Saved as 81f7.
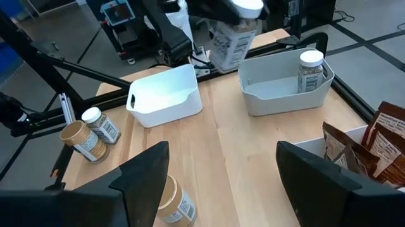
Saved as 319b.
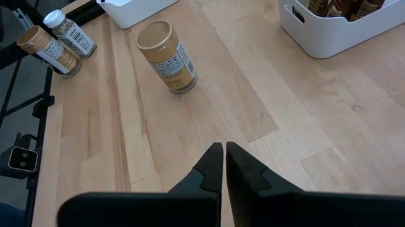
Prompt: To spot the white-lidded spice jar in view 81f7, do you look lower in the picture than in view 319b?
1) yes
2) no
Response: 1

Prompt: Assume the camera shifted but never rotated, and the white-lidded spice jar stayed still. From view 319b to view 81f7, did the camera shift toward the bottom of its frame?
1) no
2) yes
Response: 1

